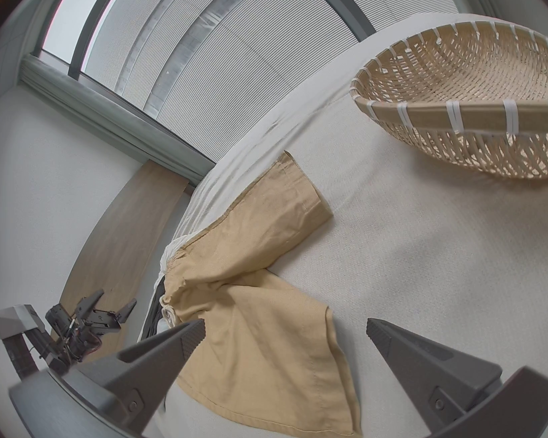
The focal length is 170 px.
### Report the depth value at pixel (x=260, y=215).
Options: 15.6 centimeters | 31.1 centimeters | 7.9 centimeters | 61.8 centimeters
31.1 centimeters

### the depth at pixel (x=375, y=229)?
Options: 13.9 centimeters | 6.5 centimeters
13.9 centimeters

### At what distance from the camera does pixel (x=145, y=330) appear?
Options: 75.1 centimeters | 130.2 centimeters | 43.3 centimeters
43.3 centimeters

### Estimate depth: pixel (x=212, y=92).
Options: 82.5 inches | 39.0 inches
39.0 inches

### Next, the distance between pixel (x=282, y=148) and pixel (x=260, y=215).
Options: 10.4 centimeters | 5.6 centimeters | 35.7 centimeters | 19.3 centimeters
19.3 centimeters

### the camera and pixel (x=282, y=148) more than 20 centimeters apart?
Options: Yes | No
Yes

